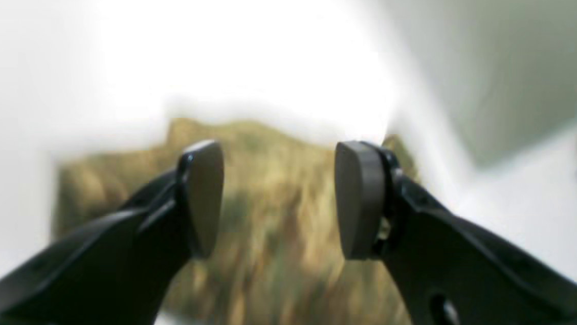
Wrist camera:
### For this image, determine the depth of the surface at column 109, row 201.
8 inches

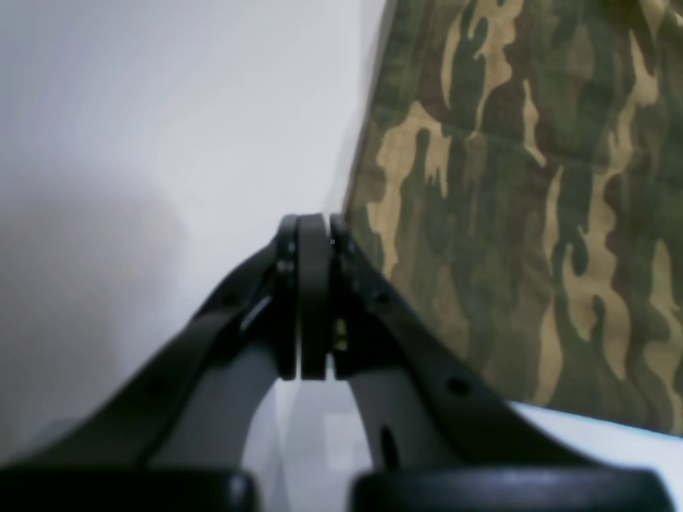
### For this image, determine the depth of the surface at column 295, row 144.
6 inches

